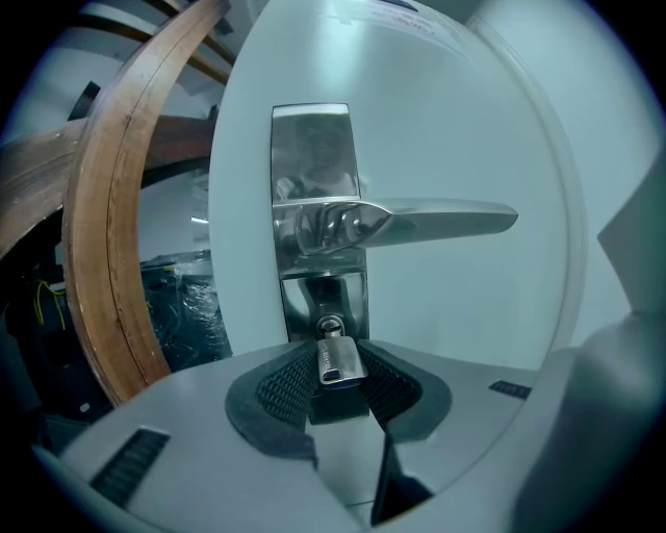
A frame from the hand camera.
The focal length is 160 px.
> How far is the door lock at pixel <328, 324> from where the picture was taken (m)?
That's 0.105m.
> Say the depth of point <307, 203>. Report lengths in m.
0.100m.
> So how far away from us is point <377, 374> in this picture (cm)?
Roughly 7.0cm from the viewpoint.
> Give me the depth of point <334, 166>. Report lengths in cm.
Close to 9.5cm.
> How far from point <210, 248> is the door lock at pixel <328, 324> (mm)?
Around 97mm, point to point.
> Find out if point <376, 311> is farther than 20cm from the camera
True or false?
false
